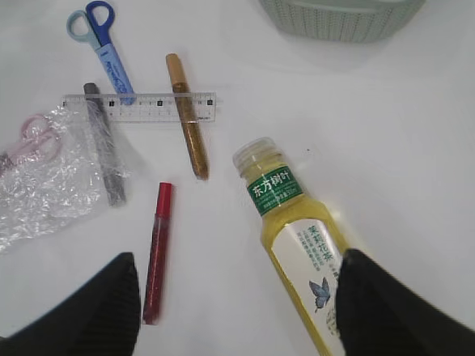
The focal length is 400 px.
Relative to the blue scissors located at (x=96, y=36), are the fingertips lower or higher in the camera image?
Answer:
In the camera image, the fingertips appear lower than the blue scissors located at (x=96, y=36).
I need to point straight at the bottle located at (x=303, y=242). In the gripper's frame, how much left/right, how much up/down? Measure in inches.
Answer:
In the tool frame, pointing the fingers straight at the bottle located at (x=303, y=242) calls for a shift of 2.1 inches right and 3.7 inches down.
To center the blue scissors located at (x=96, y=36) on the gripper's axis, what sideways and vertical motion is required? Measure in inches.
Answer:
The alignment correction needed for the blue scissors located at (x=96, y=36) in the gripper frame is 5.5 inches left and 1.4 inches up.
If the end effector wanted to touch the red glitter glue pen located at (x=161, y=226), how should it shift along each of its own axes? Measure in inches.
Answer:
It's 2.6 inches left, 4.8 inches down and 8.8 inches forward.
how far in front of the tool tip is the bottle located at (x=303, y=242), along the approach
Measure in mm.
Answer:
Close to 150 millimetres.
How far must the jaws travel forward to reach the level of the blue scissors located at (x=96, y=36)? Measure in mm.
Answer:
That'd be 352 millimetres.
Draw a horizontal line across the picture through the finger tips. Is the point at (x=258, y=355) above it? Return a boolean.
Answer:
False.
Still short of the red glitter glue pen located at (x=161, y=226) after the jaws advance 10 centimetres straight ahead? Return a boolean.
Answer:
true
